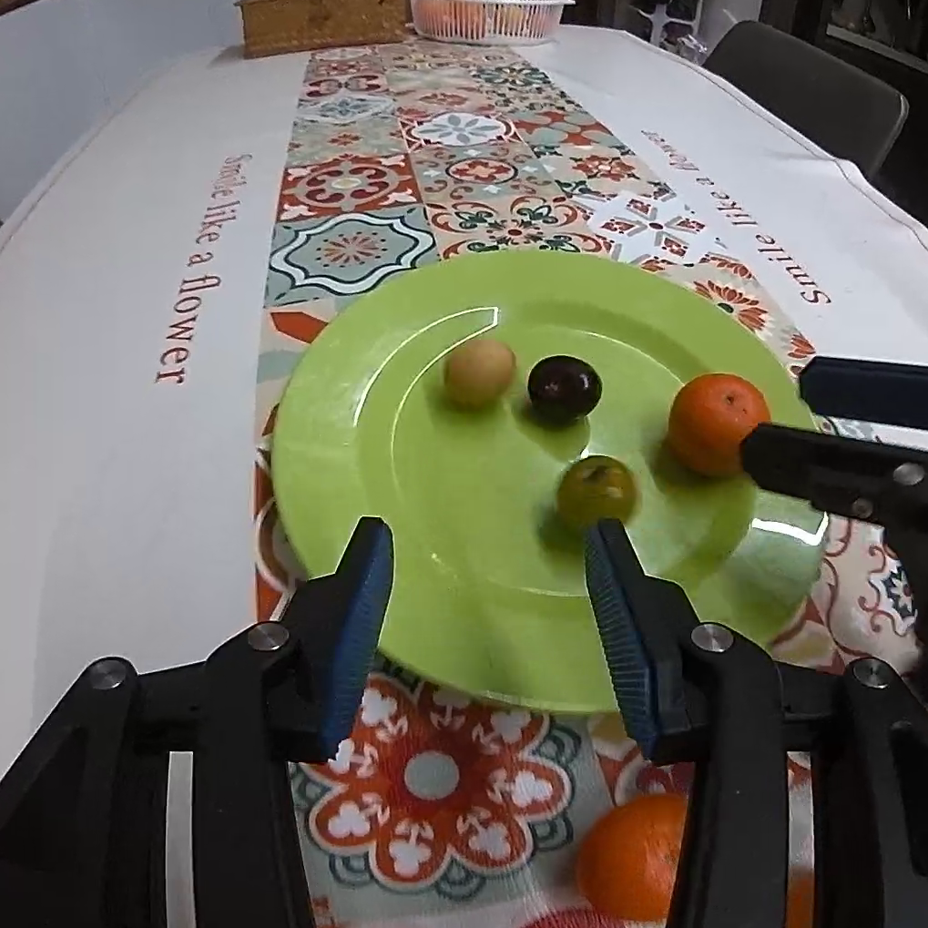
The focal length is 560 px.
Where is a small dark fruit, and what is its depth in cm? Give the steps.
Location: (564, 385)
Edge pixels: (529, 396), (600, 382)
Size in the image = sqrt((600 - 529)^2 + (396 - 382)^2) = 72 px
Physical size: about 2.8 cm
Distance from the camera = focal length * physical size / size in the image = 560 * 2.8 / 72 = 21.8 cm
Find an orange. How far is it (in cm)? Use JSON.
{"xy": [715, 410], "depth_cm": 19.5}
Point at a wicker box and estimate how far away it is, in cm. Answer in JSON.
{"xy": [361, 12], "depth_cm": 68.5}
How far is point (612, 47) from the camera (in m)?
0.781
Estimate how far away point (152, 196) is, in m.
0.375
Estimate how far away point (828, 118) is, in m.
0.544
